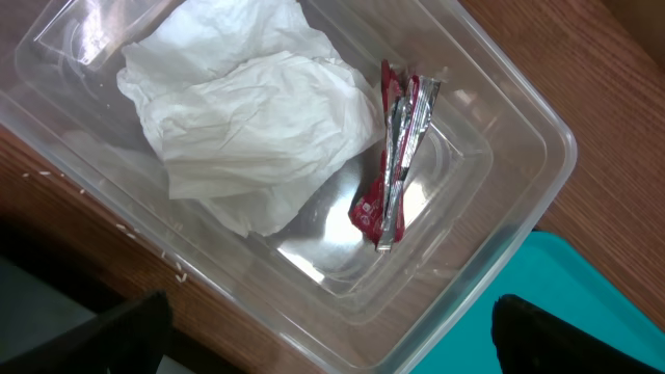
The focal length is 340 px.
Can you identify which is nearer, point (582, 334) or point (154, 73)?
point (582, 334)

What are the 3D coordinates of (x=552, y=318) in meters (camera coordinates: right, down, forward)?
(0.050, 0.030, 0.076)

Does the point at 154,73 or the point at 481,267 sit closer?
the point at 481,267

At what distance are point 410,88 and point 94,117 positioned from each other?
22.1 cm

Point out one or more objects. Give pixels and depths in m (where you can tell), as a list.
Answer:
- napkin (249, 114): 0.225 m
- clear tub (521, 135)

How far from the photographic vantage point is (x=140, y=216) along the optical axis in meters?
0.238

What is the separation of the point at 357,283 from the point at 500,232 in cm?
12.6

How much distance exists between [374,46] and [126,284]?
265 mm

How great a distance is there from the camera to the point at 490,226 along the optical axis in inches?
11.57

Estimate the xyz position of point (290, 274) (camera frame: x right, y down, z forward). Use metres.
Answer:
(-0.035, 0.069, 0.271)

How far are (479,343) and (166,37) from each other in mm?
353

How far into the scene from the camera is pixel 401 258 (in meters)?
0.284

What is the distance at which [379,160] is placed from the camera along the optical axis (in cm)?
27.3

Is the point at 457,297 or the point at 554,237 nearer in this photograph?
the point at 457,297

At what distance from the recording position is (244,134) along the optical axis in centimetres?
22.4

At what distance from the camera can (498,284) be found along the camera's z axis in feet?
0.986

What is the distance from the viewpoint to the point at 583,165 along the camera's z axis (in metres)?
0.307

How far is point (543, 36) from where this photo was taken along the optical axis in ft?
0.958
